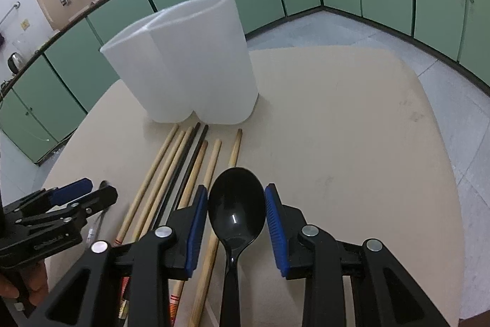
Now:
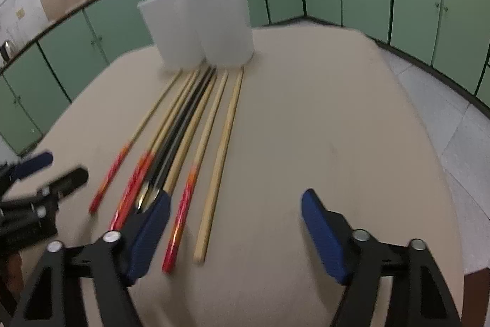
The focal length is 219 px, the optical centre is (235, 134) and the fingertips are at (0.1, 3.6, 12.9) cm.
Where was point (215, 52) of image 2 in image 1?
[204, 108]
